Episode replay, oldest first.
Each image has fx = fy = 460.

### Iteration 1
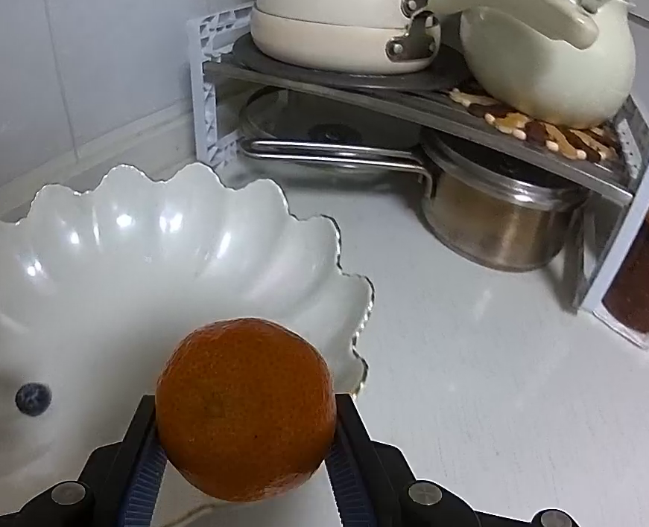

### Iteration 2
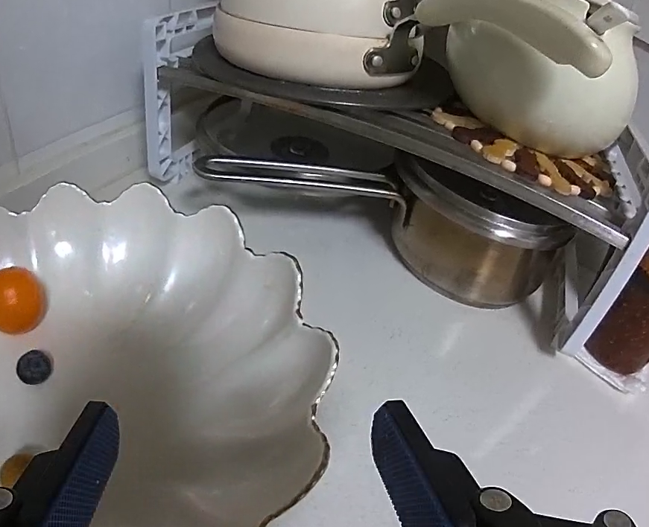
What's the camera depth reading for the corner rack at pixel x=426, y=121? 311 mm
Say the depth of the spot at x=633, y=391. 320 mm
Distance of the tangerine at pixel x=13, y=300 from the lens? 235 mm
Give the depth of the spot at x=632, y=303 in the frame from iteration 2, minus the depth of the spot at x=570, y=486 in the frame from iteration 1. 56 mm
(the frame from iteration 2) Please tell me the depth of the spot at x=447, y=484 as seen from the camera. 74 mm
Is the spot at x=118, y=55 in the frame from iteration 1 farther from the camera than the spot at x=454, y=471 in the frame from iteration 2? yes
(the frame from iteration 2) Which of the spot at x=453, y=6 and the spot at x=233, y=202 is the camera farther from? the spot at x=233, y=202
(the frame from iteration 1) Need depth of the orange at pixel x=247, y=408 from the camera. 90 mm
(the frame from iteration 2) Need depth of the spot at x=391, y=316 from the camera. 342 mm
